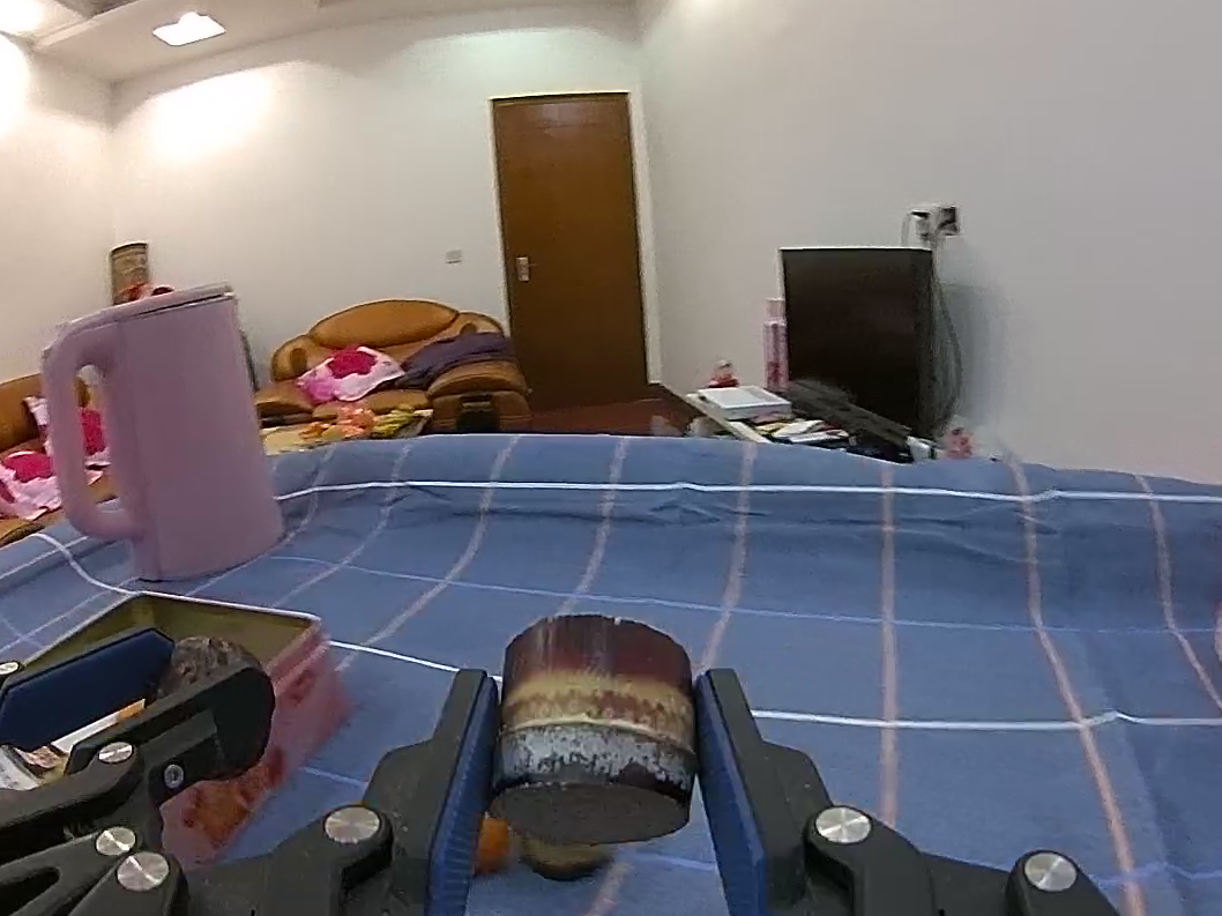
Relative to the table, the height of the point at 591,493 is 0.04 m.
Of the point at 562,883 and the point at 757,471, the point at 757,471 is higher.
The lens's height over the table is 0.19 m.
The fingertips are 0.11 m off the table.
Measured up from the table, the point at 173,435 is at 0.10 m.
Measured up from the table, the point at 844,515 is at 0.04 m.
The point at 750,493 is 0.04 m above the table.
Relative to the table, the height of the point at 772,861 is 0.12 m.
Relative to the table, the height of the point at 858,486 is 0.05 m.
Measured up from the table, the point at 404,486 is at 0.03 m.
